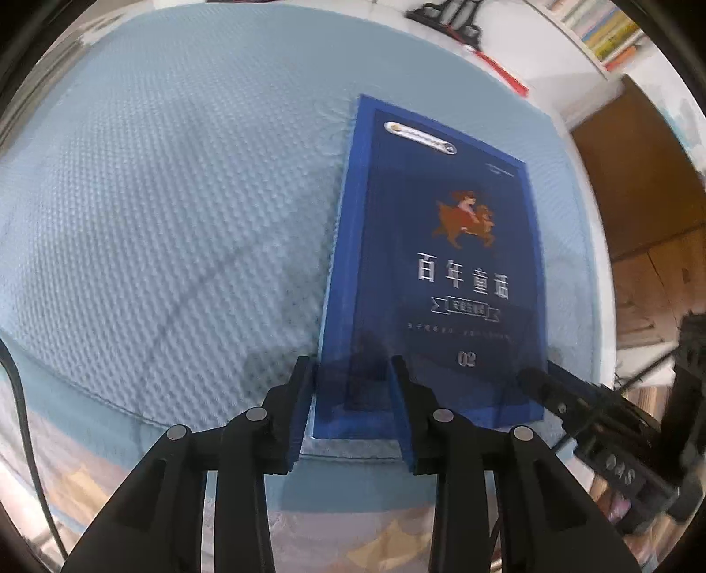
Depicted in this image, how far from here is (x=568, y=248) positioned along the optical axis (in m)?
0.217

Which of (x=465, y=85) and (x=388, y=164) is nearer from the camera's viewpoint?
(x=388, y=164)

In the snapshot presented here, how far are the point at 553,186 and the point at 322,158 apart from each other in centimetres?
27.1

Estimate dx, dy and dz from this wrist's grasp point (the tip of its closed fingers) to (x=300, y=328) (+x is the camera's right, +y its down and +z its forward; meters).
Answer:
(-0.023, -0.019, -0.001)

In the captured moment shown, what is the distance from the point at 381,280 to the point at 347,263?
0.066 ft

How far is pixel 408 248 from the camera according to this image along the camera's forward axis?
0.153m

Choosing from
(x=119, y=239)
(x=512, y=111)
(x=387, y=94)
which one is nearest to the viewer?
(x=119, y=239)

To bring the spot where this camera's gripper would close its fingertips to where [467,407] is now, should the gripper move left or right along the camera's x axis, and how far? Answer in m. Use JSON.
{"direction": "right", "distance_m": 0.071}

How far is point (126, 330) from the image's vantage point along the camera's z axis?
0.336 ft

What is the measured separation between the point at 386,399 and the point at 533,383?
10.6 centimetres

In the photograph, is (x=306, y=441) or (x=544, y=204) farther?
(x=544, y=204)

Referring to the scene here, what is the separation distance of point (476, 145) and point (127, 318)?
28.2cm

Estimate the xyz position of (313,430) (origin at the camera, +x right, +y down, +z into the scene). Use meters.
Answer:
(-0.017, 0.065, 0.118)

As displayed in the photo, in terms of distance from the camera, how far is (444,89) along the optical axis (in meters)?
0.214

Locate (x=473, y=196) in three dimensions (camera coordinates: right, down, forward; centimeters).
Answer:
(9.2, -7.3, 17.7)

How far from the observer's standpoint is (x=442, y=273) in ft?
0.510

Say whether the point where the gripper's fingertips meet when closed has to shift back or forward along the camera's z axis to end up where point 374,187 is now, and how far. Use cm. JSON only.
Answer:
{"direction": "forward", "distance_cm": 2.5}

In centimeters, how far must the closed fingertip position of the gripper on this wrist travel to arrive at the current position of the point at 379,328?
2.5

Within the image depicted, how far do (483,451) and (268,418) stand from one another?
0.223 ft

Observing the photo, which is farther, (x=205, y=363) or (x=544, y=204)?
(x=544, y=204)

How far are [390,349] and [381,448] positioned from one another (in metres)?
0.054

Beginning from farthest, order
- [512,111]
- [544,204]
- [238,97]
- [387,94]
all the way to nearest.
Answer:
[512,111] > [544,204] > [387,94] > [238,97]

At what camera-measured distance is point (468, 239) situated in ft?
0.547

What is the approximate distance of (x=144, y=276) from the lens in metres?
0.111

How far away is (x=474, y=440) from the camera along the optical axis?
65 millimetres

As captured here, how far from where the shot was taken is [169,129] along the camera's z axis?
0.418 ft

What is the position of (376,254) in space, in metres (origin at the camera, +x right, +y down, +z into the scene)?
(0.015, -0.022, 0.146)
